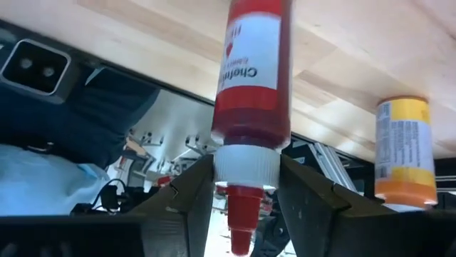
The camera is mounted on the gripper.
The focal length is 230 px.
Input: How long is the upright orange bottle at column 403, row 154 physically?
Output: 8.0 cm
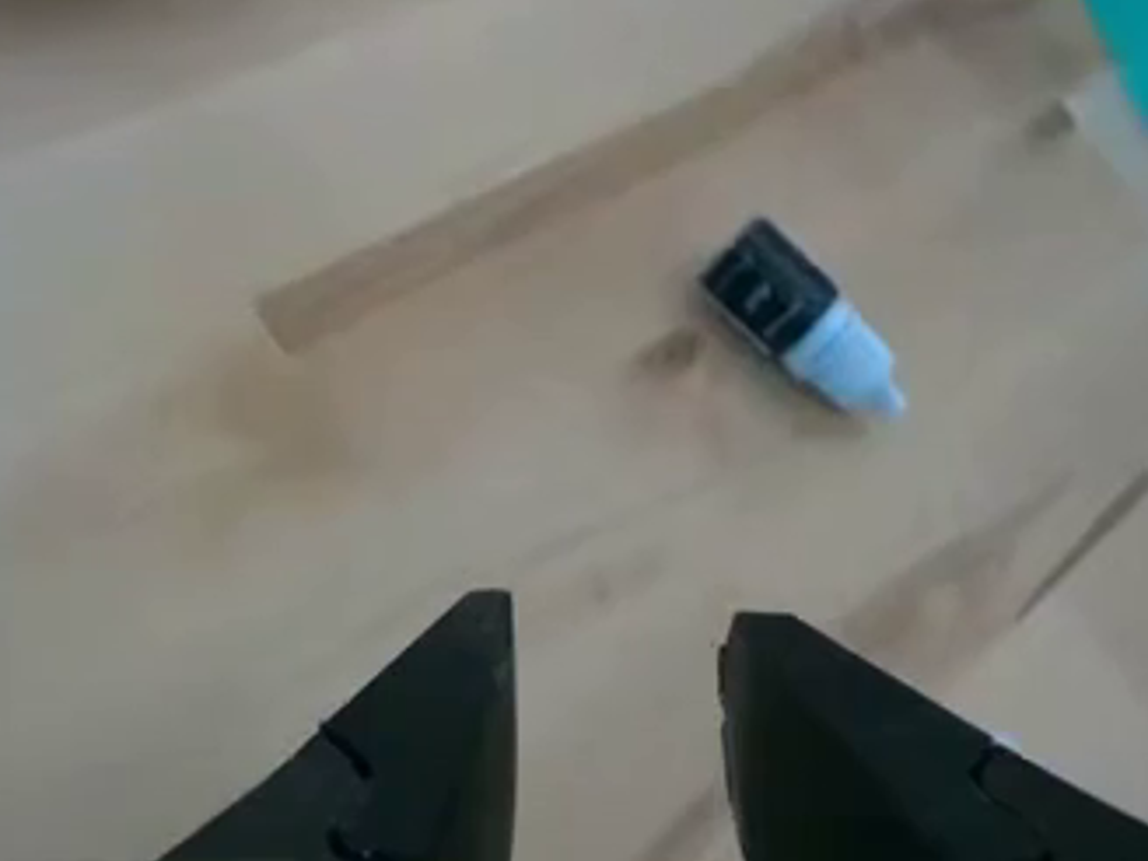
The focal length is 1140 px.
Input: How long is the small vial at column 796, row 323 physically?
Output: 4.9 cm
